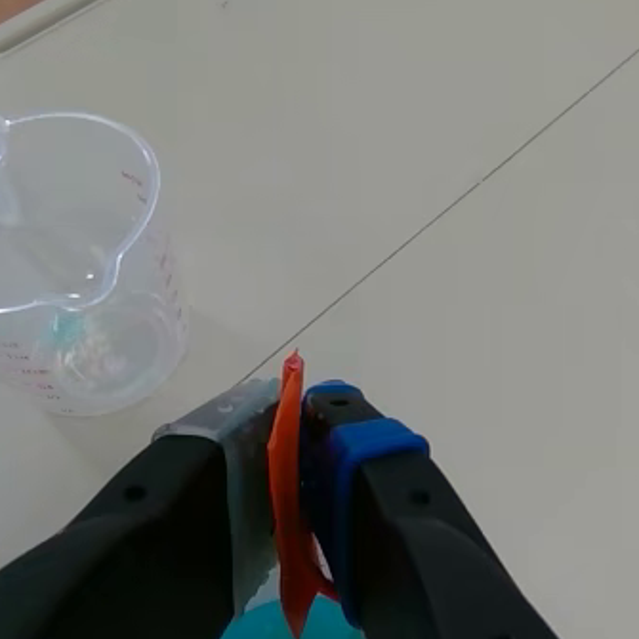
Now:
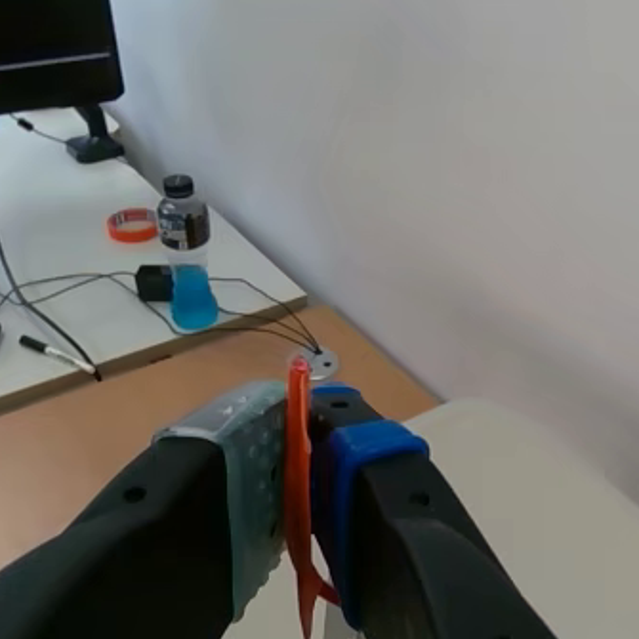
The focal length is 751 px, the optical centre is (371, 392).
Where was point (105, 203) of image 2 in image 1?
out of view
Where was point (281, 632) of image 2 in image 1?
[155, 129]
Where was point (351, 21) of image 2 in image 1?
out of view
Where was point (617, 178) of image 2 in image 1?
out of view
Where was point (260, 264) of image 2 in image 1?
out of view
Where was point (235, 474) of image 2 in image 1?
on the gripper
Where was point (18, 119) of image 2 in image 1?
out of view
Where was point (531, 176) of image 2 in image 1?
out of view
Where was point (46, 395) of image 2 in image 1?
out of view
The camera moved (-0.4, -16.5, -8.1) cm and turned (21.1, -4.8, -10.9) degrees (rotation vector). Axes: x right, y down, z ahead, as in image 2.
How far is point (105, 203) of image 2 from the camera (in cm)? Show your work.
In image 1: out of view, so can't triangulate
Depth: about 140.0 cm
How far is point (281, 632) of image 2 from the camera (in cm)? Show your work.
In image 1: (155, 129)
Lens distortion: small
Corrected for the turn = (155, 129) rotated by (-21.1, 4.8, 10.9) degrees = (257, 389)
Disparity in y = 389 - 632 = -243 px
Pixels from centre = 389 - 392 = -3 px
Depth = (focal length * move down - pixels from centre * move ahead) / disparity = (751 * (-16.5) - (-3) * (-8.1)) / (-243) = (-12391.5 - 24.3) / (-243) = -12415.8 / (-243) = 51.1 cm
